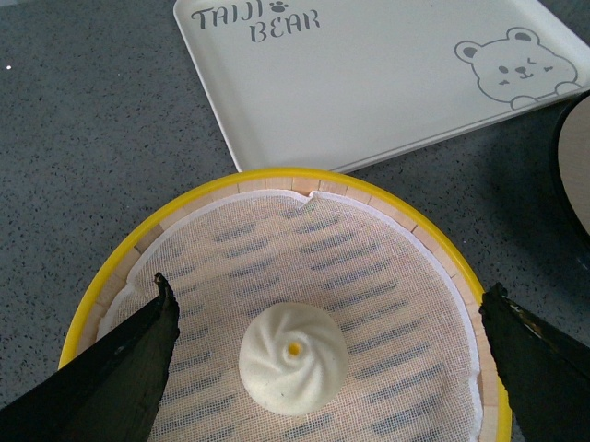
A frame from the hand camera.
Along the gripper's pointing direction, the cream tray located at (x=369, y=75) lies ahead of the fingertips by 0.304 m.
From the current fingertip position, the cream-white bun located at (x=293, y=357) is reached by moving 0.009 m left, 0.073 m down and 0.044 m forward.
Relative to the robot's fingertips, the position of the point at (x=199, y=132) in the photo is higher.
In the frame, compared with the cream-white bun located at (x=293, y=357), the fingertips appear higher.
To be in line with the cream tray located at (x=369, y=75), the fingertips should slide 0.064 m right.
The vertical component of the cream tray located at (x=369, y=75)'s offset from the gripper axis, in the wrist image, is 0.019 m up.
